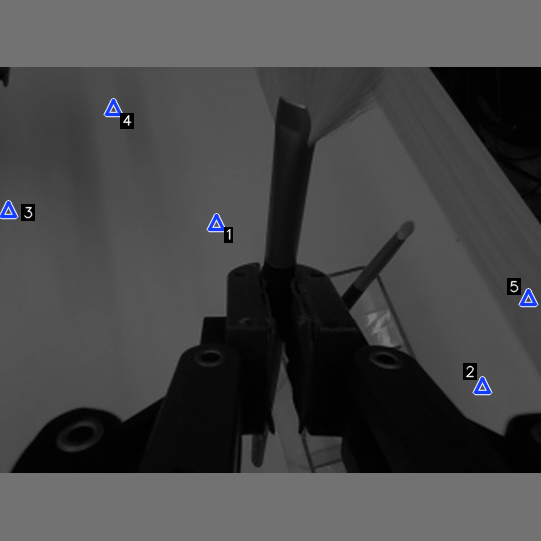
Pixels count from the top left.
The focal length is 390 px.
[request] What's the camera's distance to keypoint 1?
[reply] 32.8 centimeters
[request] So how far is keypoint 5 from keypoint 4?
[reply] 41.9 centimeters
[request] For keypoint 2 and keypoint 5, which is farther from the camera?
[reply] keypoint 5
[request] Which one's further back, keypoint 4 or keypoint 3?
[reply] keypoint 4
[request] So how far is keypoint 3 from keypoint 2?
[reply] 39.9 centimeters
